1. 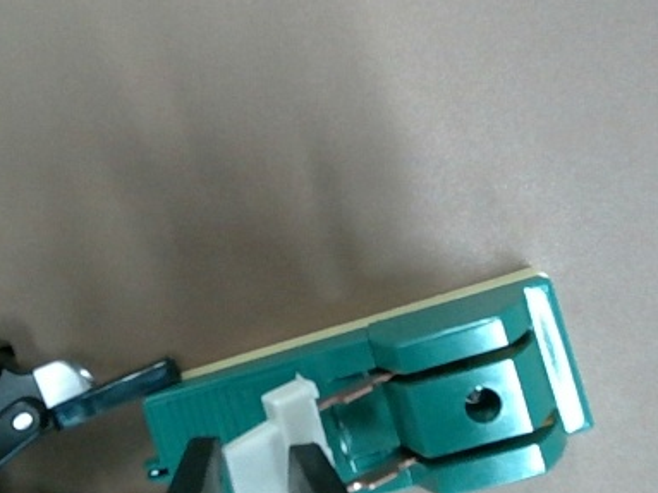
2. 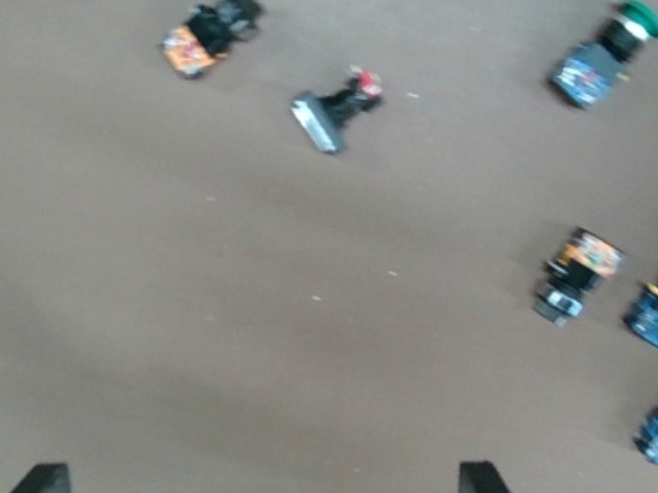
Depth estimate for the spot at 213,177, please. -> About 54.2cm from the camera.
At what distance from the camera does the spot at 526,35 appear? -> 51.0cm.
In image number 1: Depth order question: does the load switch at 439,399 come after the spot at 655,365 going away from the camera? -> No.
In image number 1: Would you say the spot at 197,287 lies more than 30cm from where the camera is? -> No.
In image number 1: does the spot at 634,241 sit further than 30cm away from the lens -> No.
